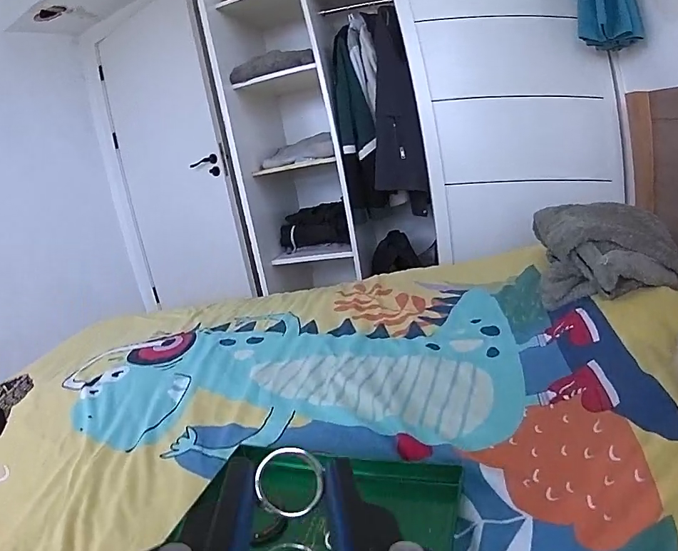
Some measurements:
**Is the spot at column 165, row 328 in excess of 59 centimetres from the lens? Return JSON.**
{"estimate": true}

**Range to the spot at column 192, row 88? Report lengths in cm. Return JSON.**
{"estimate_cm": 195.0}

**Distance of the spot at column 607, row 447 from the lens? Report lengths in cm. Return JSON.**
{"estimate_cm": 39.6}

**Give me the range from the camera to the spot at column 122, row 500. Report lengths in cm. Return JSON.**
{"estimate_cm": 48.9}

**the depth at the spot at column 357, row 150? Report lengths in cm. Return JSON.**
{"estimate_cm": 161.7}

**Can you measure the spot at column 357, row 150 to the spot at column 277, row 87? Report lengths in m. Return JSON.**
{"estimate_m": 0.498}

